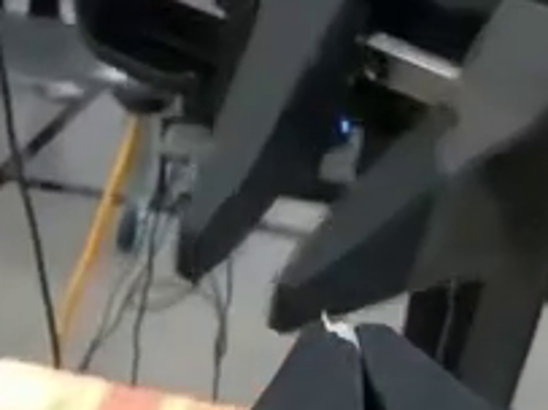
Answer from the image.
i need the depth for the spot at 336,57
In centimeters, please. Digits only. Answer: 18.0
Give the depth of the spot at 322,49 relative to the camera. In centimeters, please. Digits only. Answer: 16.7
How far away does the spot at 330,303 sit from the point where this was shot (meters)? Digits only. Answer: 0.141
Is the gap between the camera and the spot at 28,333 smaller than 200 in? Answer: yes
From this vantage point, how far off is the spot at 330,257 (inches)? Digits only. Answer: 5.4
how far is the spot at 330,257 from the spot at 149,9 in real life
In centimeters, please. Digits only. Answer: 11.4
